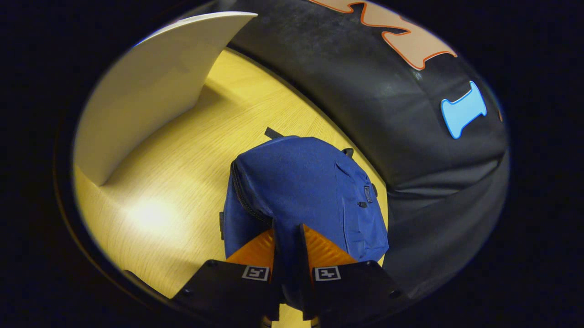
(1) If you stretched a string from the blue schoolbag at (315, 191) straight to the spot at pixel (336, 176), how long would it be?
[a] 12.8 centimeters [b] 6.9 centimeters
Solution: b
(2) Depth to the blue schoolbag at (315, 191), please.
[a] 164.1 centimeters [b] 19.5 centimeters [c] 39.7 centimeters [d] 80.7 centimeters
Solution: b
(3) Depth reading at the spot at pixel (252, 168)?
[a] 15.4 centimeters [b] 10.1 centimeters [c] 6.6 centimeters
Solution: a
(4) Let me know the depth of the spot at pixel (191, 203).
[a] 18.0 centimeters [b] 12.8 centimeters [c] 36.1 centimeters [d] 25.5 centimeters
Solution: b
(5) Given the spot at pixel (348, 210) and the spot at pixel (276, 247), return the one closer to the camera.
[a] the spot at pixel (348, 210) [b] the spot at pixel (276, 247)
Solution: b
(6) Is the spot at pixel (289, 82) out past 61 centimeters from the camera?
[a] Yes [b] No
Solution: b
(7) how far the spot at pixel (252, 168) from the spot at pixel (348, 210)
[a] 32.5 centimeters [b] 17.9 centimeters
Solution: b
